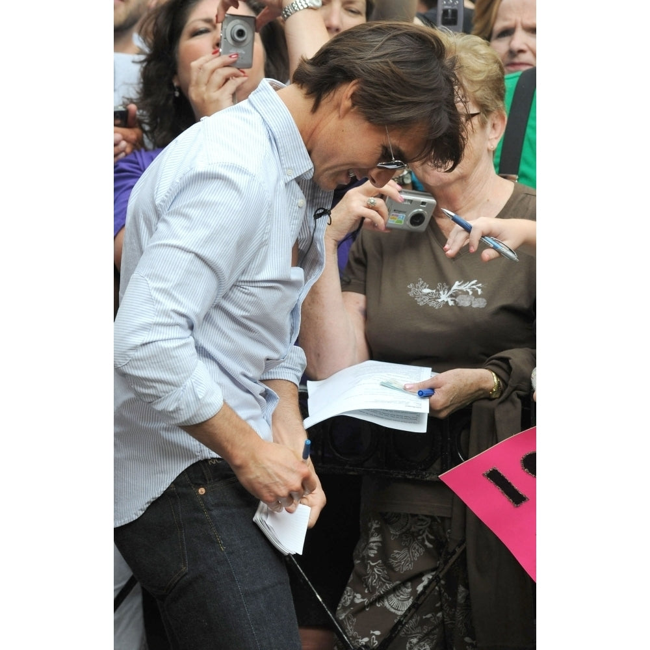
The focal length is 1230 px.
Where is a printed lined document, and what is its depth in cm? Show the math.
Pixel: (370, 395)
Edge pixels: (308, 395), (426, 399)
Size in pixels = sqrt((426 - 308)^2 + (399 - 395)^2) = 118 px
Real size ≈ 20.8 cm
Depth = focal length * real size / size in pixels = 1230 * 20.8 / 118 = 216.8 cm
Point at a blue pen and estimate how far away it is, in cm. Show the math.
Pixel: (485, 240)
Edge pixels: (441, 208), (519, 260)
Size in pixels = sqrt((519 - 441)^2 + (260 - 208)^2) = 94 px
Real size ≈ 16.7 cm
Depth = focal length * real size / size in pixels = 1230 * 16.7 / 94 = 218.5 cm
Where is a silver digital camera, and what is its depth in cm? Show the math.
Pixel: (238, 38)
Edge pixels: (235, 14), (242, 67)
Size in pixels = sqrt((242 - 235)^2 + (67 - 14)^2) = 53 px
Real size ≈ 10.7 cm
Depth = focal length * real size / size in pixels = 1230 * 10.7 / 53 = 248.3 cm
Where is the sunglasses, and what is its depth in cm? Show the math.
Pixel: (393, 161)
Edge pixels: (386, 127), (394, 169)
Size in pixels = sqrt((394 - 386)^2 + (169 - 127)^2) = 43 px
Real size ≈ 6.7 cm
Depth = focal length * real size / size in pixels = 1230 * 6.7 / 43 = 191.7 cm
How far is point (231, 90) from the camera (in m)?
2.50
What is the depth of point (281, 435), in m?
2.04
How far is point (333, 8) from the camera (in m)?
2.63
